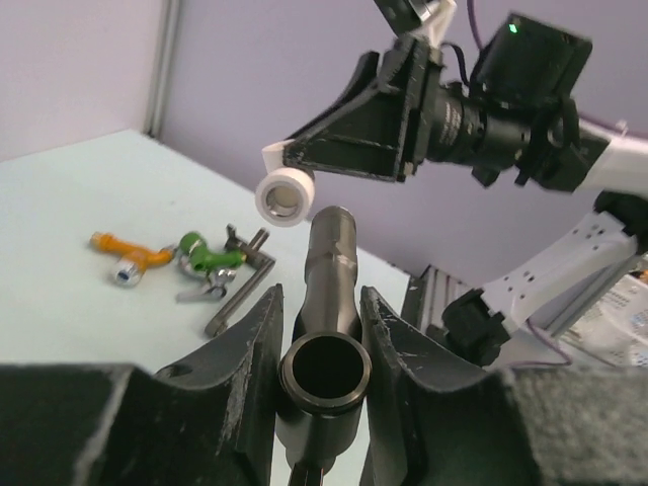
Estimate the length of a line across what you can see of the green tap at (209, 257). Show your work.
Physical span ≈ 8.9 cm
Opposite edges: (179, 244), (233, 268)
Apparent span = √((233 - 179)² + (268 - 244)²) = 59 px
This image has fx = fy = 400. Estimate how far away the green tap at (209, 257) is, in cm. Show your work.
Depth = focal length × physical span / apparent span = 400 × 8.9 / 59 = 60.3 cm
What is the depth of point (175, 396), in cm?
4.3
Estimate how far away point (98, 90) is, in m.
0.744
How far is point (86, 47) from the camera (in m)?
0.673
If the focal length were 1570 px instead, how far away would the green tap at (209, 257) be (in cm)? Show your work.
Depth = focal length × physical span / apparent span = 1570 × 8.9 / 59 = 236.8 cm
